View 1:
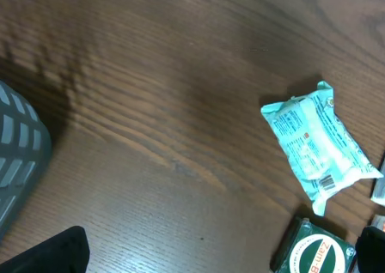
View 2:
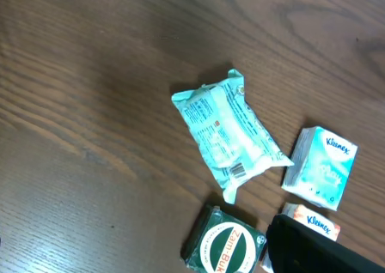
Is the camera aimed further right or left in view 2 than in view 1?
Right.
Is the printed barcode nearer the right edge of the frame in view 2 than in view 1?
No.
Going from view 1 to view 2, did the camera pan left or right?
Right.
